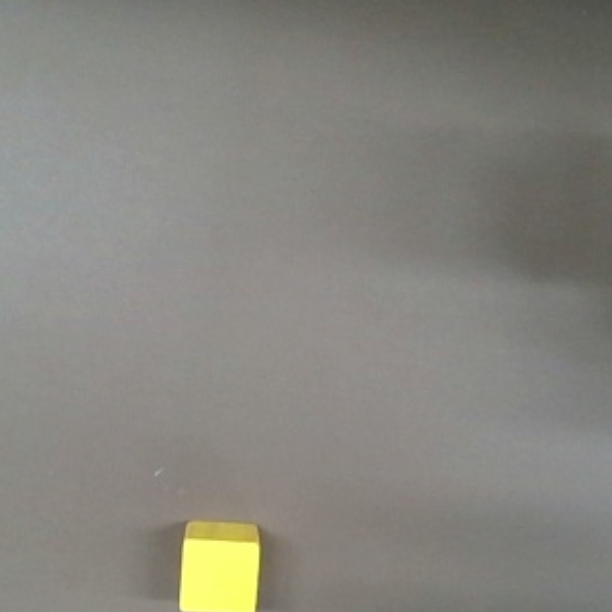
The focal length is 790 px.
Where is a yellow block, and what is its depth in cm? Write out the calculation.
Pixel: (223, 551)
Edges: (181, 566), (259, 570)
Size in the image = √((259 − 181)² + (570 − 566)²) = 78 px
True size ≈ 5.0 cm
Distance from the camera = focal length × true size / size in the image = 790 × 5.0 / 78 = 50.6 cm
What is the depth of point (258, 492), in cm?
55.6
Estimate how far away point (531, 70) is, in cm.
52.9
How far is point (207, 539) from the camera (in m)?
0.514
